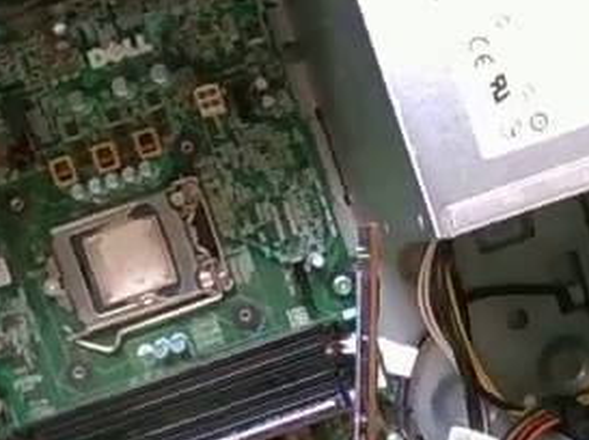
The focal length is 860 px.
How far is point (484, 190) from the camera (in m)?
0.22
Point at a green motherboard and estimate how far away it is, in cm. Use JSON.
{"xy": [80, 186], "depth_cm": 35.0}
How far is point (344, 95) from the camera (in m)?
0.29
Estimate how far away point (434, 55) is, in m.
0.22
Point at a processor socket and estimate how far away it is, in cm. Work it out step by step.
Pixel: (143, 262)
Opposite edges: (63, 297), (216, 239)
Span in pixels = √((216 − 63)² + (297 − 239)²) = 164 px
True span ≈ 6.8 cm
Depth = focal length × true span / span in pixels = 860 × 6.8 / 164 = 35.7 cm
